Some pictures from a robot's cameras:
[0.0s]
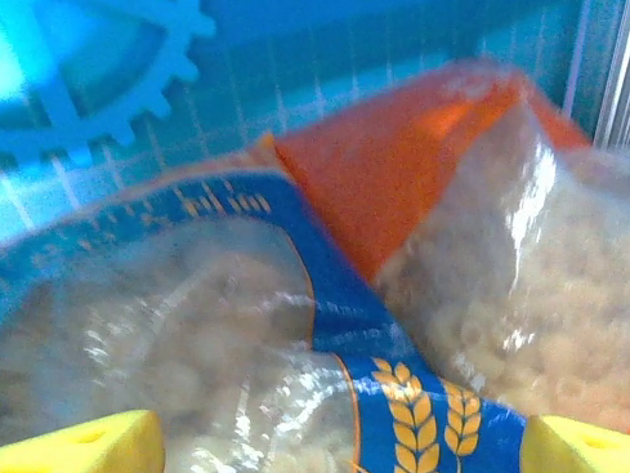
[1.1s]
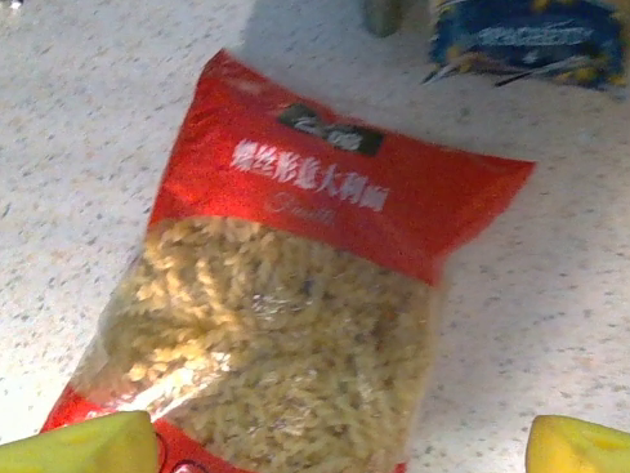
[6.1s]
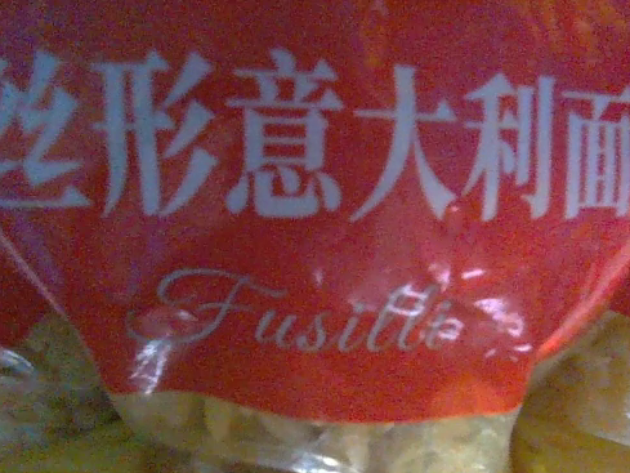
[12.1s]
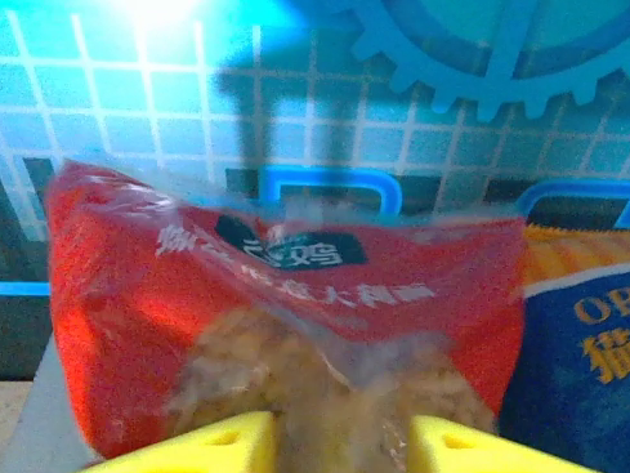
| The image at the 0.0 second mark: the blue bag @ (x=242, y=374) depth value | 142 mm |
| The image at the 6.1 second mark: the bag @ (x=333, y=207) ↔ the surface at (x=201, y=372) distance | 26 mm |
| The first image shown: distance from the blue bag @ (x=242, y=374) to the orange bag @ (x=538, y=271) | 105 mm |
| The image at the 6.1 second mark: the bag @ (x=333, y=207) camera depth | 54 mm |
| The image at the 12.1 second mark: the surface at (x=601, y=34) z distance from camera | 333 mm |
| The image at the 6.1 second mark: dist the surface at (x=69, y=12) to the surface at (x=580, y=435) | 89 mm |
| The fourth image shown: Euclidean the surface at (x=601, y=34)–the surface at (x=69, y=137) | 379 mm |
